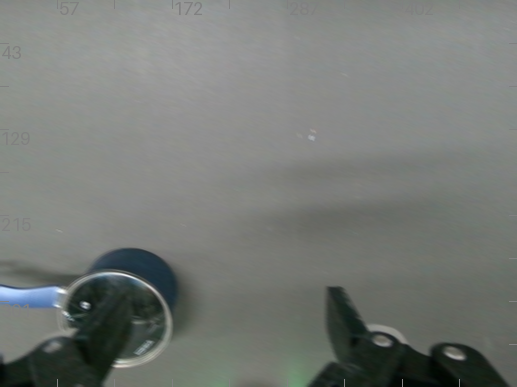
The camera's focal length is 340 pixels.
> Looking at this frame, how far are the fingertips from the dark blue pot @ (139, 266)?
Close to 41.3 centimeters.
